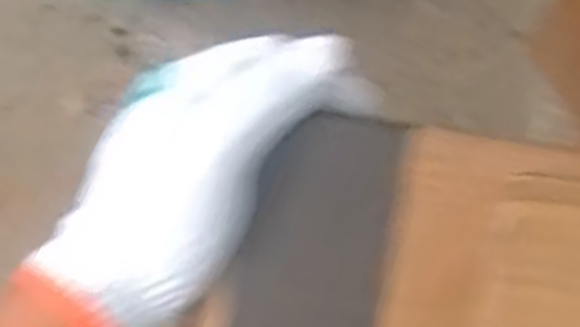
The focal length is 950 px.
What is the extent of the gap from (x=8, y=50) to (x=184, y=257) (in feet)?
2.98

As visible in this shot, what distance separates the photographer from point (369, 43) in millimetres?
1216

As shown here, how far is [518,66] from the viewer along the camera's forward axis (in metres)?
1.16

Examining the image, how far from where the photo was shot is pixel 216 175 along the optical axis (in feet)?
1.15

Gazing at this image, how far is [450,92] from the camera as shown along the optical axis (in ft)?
3.83

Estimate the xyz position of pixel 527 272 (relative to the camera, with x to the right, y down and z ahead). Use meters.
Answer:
(0.082, 0.038, 0.328)

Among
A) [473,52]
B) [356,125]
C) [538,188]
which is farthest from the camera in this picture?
[473,52]

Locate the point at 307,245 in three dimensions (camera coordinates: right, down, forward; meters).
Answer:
(0.007, 0.032, 0.372)

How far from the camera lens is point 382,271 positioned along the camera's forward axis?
369mm

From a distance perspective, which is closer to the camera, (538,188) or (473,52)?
(538,188)

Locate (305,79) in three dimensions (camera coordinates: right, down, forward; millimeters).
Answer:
(6, -33, 366)

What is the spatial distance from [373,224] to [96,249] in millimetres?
106

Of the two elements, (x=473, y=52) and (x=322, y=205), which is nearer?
(x=322, y=205)

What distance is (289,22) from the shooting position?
1244 millimetres

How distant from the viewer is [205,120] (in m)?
0.35

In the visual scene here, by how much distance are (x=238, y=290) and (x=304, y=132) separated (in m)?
0.07

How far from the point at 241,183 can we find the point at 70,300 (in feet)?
0.25

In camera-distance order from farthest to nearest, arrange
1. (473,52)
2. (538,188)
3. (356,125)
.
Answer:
(473,52), (356,125), (538,188)

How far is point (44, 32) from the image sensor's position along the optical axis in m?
1.20

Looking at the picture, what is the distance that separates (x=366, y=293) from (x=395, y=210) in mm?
34

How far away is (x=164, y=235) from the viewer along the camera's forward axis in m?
0.35

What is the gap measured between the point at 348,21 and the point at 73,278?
917 millimetres
